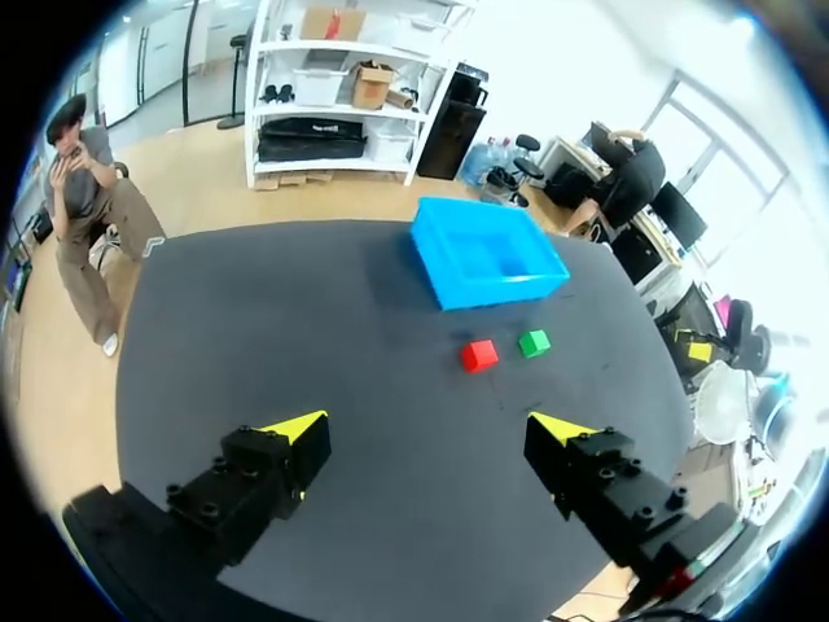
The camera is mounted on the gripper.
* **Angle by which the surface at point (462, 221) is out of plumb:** 7 deg
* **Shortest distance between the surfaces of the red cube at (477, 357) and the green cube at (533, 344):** 6.9 cm
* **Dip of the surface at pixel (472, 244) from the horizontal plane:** 4 deg
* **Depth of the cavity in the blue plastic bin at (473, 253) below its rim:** 6.7 cm
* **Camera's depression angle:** 53 deg
